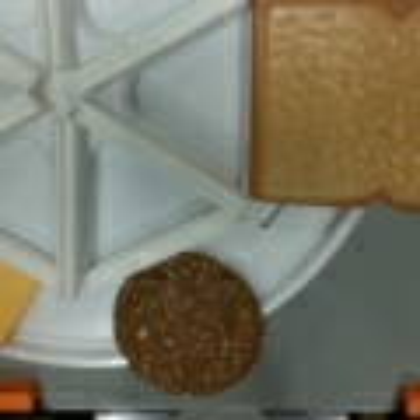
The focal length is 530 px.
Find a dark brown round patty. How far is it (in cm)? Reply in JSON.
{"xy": [187, 323], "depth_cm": 25.5}
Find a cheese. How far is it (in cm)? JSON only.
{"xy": [19, 292], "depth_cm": 25.1}
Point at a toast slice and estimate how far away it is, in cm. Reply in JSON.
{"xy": [337, 120], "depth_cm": 20.7}
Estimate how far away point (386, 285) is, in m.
0.357
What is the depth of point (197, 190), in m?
0.228
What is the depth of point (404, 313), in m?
0.364
